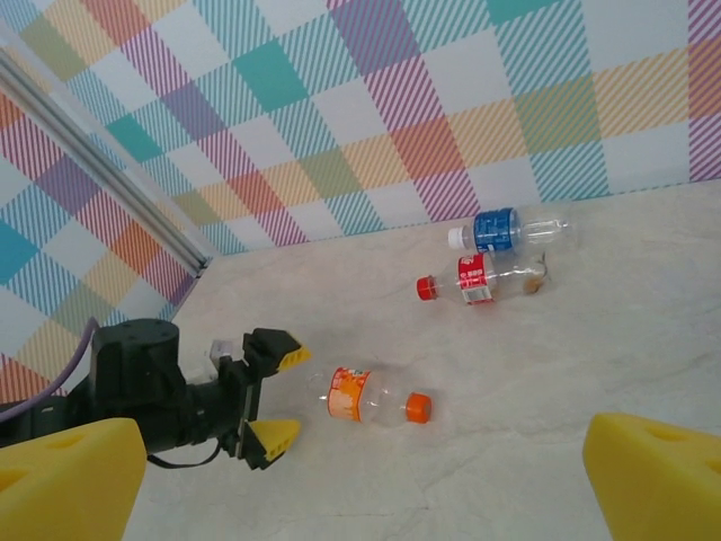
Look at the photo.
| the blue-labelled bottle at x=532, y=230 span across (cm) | 5.5 |
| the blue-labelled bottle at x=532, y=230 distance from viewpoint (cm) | 53.3 |
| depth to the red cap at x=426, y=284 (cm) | 56.8 |
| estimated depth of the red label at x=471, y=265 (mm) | 528 |
